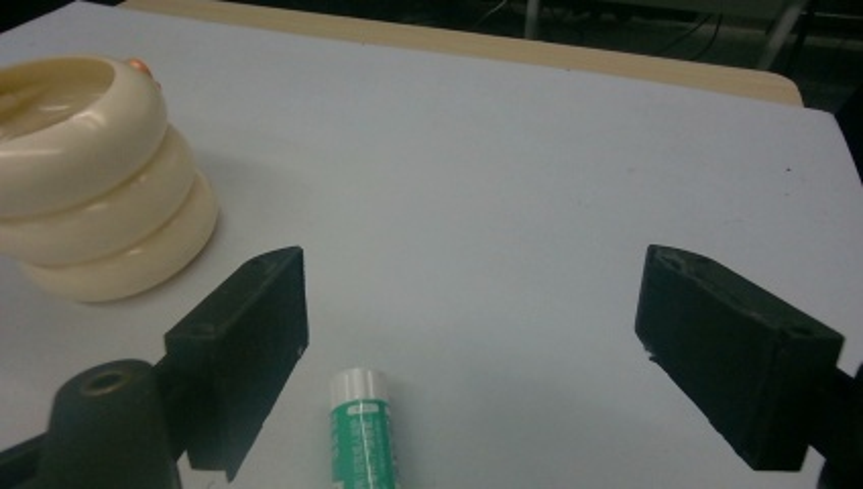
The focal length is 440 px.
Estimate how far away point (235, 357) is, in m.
0.064
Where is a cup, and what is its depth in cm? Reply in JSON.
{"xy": [96, 178], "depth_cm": 19.0}
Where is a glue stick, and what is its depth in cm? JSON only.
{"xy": [361, 432], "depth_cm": 17.0}
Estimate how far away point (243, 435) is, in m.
0.065
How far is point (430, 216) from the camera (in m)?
0.276
